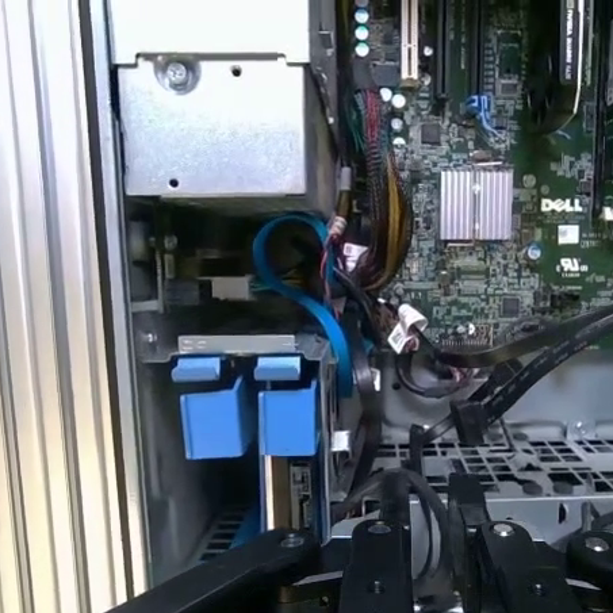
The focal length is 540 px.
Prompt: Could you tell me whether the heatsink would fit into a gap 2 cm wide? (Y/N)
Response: N

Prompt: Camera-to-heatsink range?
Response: approx. 32.0 cm

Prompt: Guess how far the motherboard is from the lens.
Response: approx. 33.7 cm

